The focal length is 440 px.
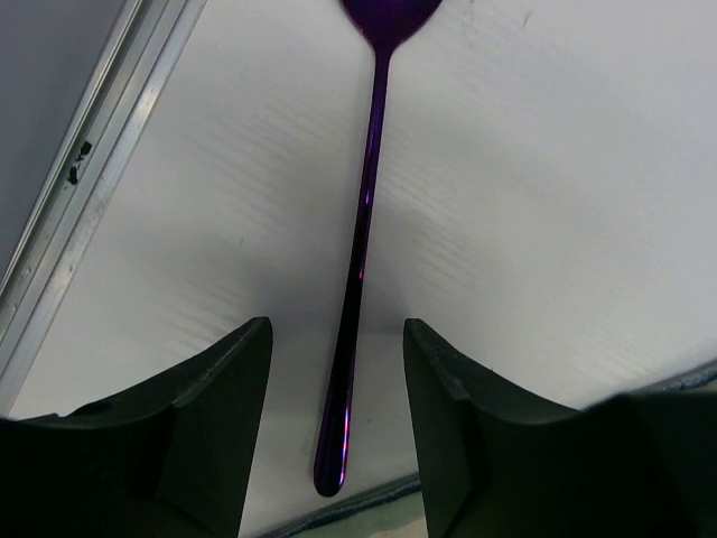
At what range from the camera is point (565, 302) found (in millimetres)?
153

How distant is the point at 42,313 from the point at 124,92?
0.268ft

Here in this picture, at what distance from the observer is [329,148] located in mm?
142

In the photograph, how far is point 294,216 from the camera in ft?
0.477

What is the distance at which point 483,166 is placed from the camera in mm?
145

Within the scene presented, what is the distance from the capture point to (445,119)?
5.58 inches

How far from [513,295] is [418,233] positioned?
0.040m

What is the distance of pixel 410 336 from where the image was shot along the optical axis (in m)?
0.128

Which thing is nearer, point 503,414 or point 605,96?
point 503,414

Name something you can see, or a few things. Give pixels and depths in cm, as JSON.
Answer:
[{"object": "purple utensil", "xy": [365, 213], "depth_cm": 14.5}, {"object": "bare dinner table", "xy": [560, 168], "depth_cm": 14.6}]

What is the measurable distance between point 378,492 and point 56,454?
138mm

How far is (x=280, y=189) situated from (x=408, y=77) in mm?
54

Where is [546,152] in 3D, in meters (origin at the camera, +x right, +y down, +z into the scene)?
(0.064, -0.041, 0.144)

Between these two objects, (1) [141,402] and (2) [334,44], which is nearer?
(1) [141,402]

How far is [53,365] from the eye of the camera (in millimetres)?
151

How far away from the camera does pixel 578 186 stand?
14.7 centimetres

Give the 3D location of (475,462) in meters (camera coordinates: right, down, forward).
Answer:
(0.018, 0.027, 0.063)

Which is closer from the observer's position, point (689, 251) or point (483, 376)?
point (483, 376)
